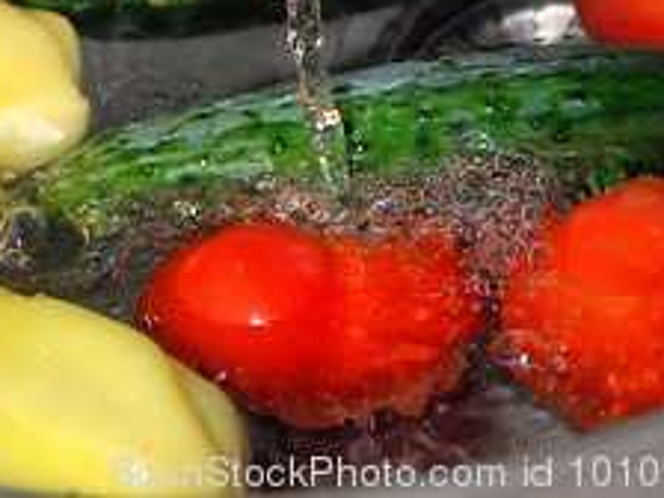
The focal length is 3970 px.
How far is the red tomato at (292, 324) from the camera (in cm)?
92.4
